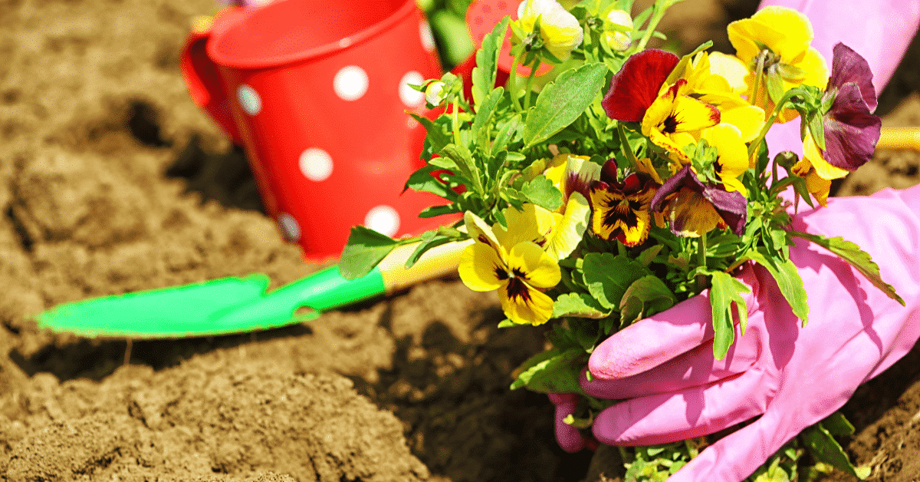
how long the green leaf near (852, 260) is? Use m.
About 0.05 meters.
